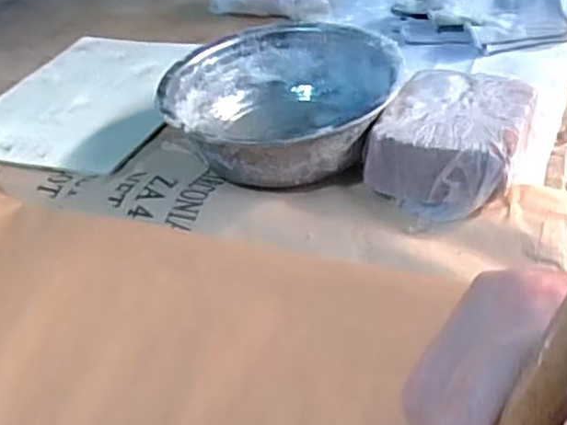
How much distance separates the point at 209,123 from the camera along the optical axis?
63.1 cm

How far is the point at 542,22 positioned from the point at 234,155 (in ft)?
1.383

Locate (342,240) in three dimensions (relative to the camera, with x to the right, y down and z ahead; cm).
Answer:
(4.6, 2.1, 47.6)

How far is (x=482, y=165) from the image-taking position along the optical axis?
457 mm

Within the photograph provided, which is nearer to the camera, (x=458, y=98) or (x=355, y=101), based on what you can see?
(x=458, y=98)

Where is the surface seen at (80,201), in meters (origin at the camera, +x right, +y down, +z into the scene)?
(-0.184, -0.010, 0.571)

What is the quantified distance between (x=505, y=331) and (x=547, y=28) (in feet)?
2.003

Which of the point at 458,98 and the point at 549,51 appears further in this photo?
the point at 549,51

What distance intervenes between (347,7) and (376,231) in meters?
0.462

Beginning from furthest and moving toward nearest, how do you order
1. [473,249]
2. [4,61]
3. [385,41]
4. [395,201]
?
[4,61], [385,41], [395,201], [473,249]

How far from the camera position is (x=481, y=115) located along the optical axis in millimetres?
494

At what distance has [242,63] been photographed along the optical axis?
65.7cm

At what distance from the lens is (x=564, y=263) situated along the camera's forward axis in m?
0.428

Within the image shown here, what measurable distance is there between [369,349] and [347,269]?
0.078 meters

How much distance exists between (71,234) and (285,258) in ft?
0.538

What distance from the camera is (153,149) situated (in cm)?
61.6

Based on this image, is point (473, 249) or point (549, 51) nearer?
point (473, 249)

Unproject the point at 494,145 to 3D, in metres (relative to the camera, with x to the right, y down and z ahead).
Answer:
(0.160, -0.050, 0.459)

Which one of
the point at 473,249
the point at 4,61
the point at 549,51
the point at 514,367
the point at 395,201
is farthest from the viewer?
the point at 4,61

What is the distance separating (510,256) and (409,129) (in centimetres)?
12.5

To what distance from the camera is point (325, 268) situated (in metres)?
0.444

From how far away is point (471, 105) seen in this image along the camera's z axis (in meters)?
0.507

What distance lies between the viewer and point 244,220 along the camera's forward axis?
515 mm
